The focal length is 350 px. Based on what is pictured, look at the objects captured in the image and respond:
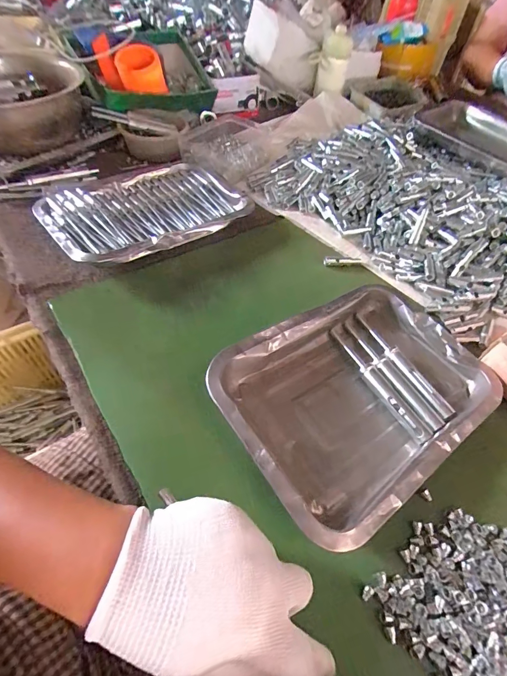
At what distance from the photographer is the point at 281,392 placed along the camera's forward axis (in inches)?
13.27

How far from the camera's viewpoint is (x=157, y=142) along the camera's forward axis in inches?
23.14

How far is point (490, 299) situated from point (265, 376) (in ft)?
1.043

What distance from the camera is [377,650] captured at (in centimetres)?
23.2

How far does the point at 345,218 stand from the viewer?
519mm

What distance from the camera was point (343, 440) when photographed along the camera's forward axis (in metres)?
0.318

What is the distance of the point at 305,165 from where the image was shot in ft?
1.871

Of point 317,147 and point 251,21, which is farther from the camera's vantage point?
point 251,21

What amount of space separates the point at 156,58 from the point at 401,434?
2.348ft

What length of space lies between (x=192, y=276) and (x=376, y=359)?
0.241m

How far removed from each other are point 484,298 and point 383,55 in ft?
2.454

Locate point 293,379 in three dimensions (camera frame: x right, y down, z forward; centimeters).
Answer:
(4.1, 4.1, 35.1)

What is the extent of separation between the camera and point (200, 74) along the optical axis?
2.243 ft

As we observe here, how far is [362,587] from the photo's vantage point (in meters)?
0.253

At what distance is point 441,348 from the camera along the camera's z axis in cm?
37.5

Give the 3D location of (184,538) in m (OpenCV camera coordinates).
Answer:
(-0.038, 0.113, 0.203)

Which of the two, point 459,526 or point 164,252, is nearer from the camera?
point 459,526

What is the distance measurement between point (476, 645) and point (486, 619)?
18 mm

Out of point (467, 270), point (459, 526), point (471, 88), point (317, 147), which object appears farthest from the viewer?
point (471, 88)

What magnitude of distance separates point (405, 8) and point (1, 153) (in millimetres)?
1140

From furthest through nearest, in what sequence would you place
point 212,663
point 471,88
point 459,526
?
1. point 471,88
2. point 459,526
3. point 212,663

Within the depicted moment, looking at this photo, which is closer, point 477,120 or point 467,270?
point 467,270

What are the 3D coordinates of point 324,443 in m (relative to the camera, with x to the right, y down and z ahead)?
(0.064, 0.094, 0.310)
